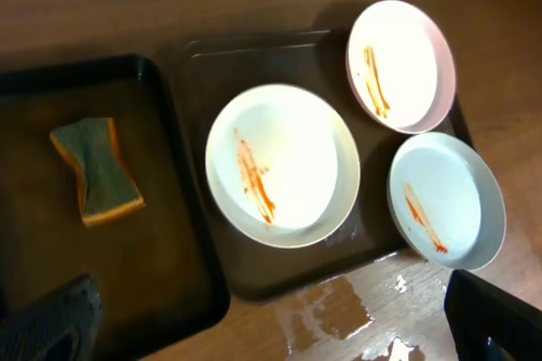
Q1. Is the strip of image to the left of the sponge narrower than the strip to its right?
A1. Yes.

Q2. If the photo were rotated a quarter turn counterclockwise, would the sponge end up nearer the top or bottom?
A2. Bottom.

